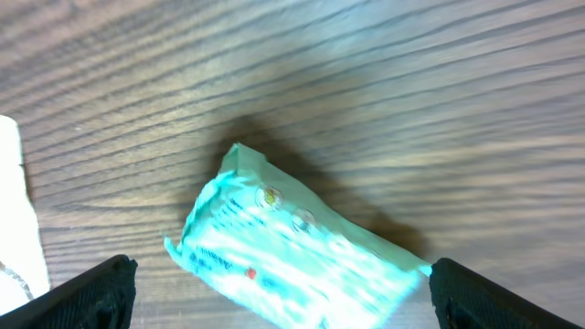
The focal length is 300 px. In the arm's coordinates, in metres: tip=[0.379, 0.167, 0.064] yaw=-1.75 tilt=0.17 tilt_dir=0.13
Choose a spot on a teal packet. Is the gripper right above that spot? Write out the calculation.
Teal packet: at (285, 257)
Going straight down, the gripper lands at: (294, 217)
Offset right in the picture ≈ -0.004 m
Offset up in the picture ≈ -0.021 m
Picture right, in the arm's axes = (cos(yaw), sin(yaw)) = (cos(-1.75), sin(-1.75)) = (-0.178, -0.984)
Picture up, in the arm's axes = (-sin(yaw), cos(yaw)) = (0.984, -0.178)
Move = offset right × picture right + offset up × picture up = -0.004 × (-0.178, -0.984) + (-0.021) × (0.984, -0.178) = (-0.020, 0.008) m
Goal = tip + move = (0.379, 0.167) + (-0.020, 0.008) = (0.359, 0.175) m
Length of the move = √((-0.020)² + 0.008²) = 0.022 m
Lined up (within 0.02 m)? 0.022 ≥ 0.02, so no
